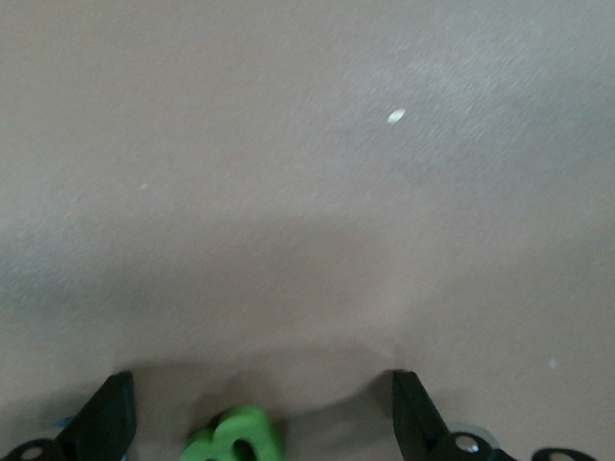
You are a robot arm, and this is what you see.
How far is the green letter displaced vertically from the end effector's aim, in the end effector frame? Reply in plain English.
Nudge it 0.011 meters down.

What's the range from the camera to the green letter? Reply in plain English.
It's roughly 0.139 meters from the lens.

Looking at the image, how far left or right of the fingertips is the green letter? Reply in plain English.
Around 0.009 meters to the left.

